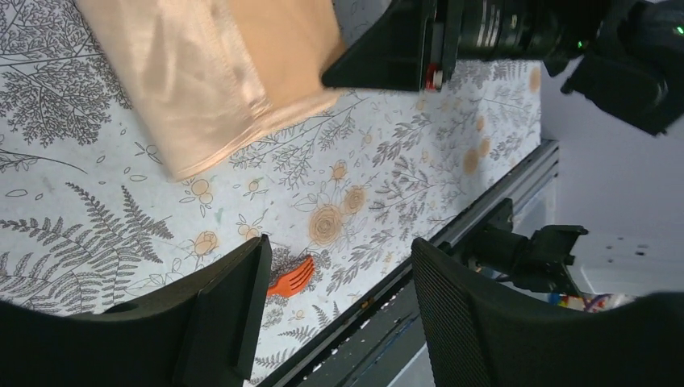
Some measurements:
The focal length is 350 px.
Input: Compute the distance between the fingertips and the peach-orange cloth napkin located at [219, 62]. In cm, please.
Output: 17
Input: In this image, how far are the gripper's fingertips from the orange fork? In cm, please.
Output: 18
